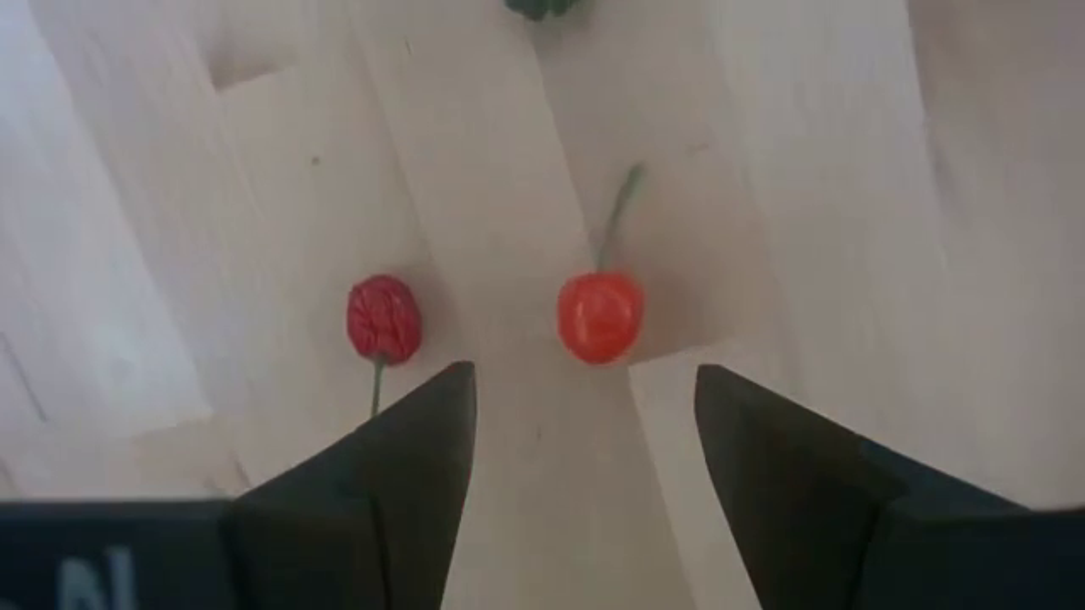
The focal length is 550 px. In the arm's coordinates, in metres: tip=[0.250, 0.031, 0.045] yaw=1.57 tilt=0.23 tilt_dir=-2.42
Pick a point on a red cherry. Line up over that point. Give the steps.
Red cherry: at (597, 317)
Going straight down, the gripper lands at: (604, 349)
Gap right in the image: about -0.002 m
Gap up in the image: about 0.009 m
Image right, in the arm's axes = (cos(yaw), sin(yaw)) = (cos(1.57), sin(1.57)) = (0.001, 1.000)
Image up, in the arm's axes = (-sin(yaw), cos(yaw)) = (-1.000, 0.001)
Move = gap right * image right + gap up * image up = -0.002 * (0.001, 1.000) + 0.009 * (-1.000, 0.001) = (-0.009, -0.002) m
New position = tip + move = (0.250, 0.031) + (-0.009, -0.002) = (0.241, 0.029) m
Distance to move = sqrt((-0.009)^2 + (-0.002)^2) = 0.009 m
Already lined up (within 0.02 m)? 0.009 < 0.02, so yes
